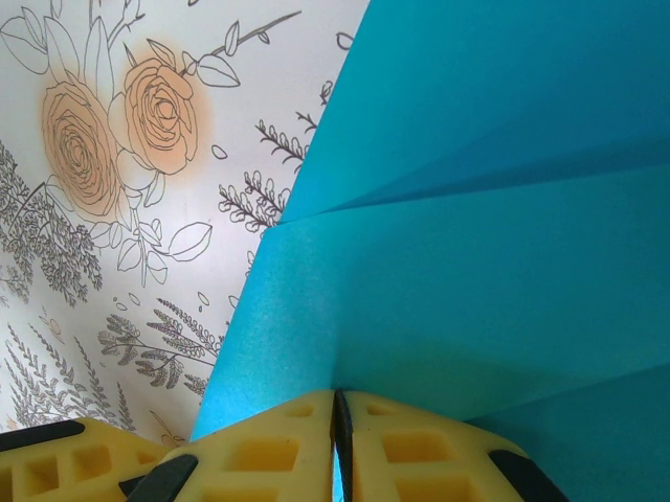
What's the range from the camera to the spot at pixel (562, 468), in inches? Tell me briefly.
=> Roughly 2.6 in from the viewpoint.
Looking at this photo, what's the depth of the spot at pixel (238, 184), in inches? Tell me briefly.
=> Depth: 3.5 in.
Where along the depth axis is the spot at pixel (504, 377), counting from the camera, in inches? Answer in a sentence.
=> Its depth is about 2.6 in.
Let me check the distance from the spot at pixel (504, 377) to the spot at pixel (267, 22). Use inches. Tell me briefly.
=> Just about 2.9 in.
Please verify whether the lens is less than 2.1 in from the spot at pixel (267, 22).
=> no
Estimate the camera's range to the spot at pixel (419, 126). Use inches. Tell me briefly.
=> 2.4 in from the camera.
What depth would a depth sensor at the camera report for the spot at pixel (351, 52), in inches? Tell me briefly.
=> About 2.6 in from the camera.
